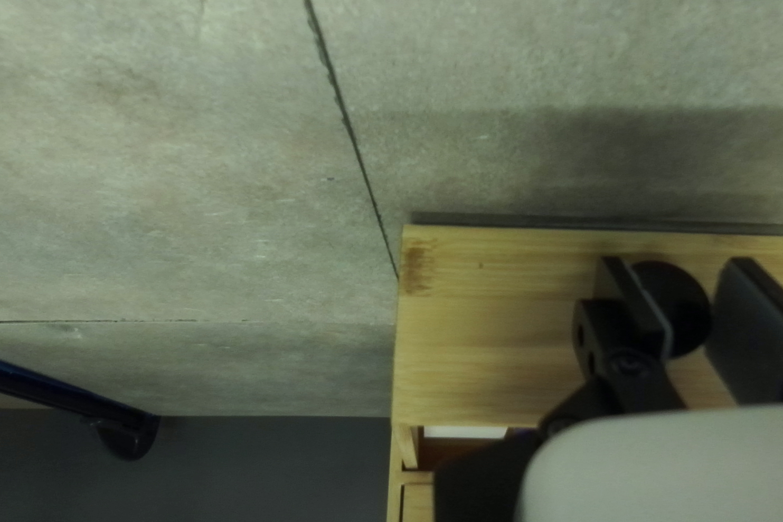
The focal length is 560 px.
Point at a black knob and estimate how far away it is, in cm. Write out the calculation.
Pixel: (675, 305)
Edges: (661, 261), (697, 347)
Size in pixels = √((697 - 661)² + (347 - 261)²) = 93 px
Physical size ≈ 2.7 cm
Depth = focal length × physical size / size in pixels = 560 × 2.7 / 93 = 16.3 cm
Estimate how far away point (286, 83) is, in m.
0.147
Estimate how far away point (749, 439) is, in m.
0.076
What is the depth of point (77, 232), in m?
0.226
